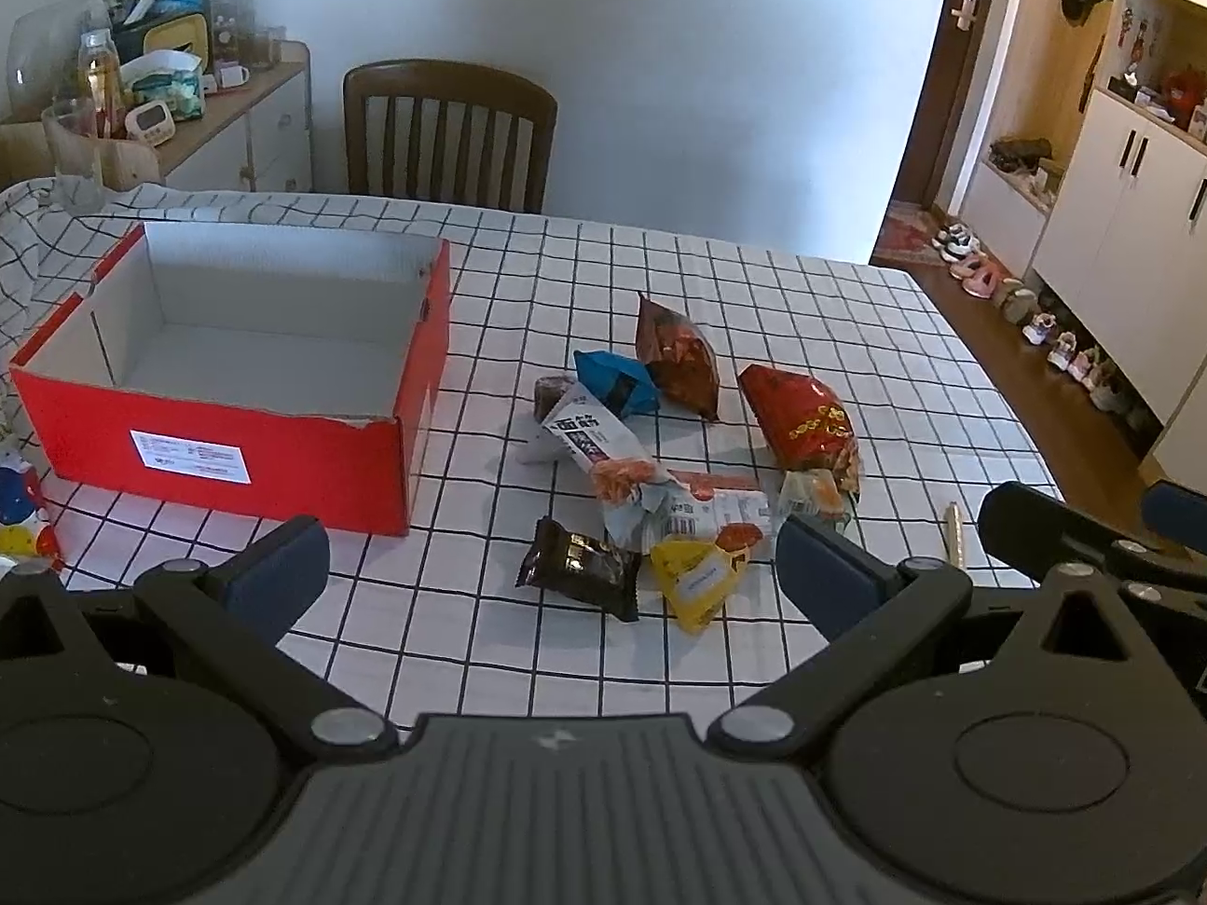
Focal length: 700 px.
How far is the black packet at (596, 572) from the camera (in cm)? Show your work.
True span ≈ 6.7 cm
Edge pixels: (528, 550), (636, 586)
Apparent span = √((636 - 528)² + (586 - 550)²) = 114 px
Depth = focal length × true span / apparent span = 700 × 6.7 / 114 = 41.1 cm
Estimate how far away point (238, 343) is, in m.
0.550
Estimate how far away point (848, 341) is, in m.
0.656
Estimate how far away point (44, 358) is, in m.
0.381
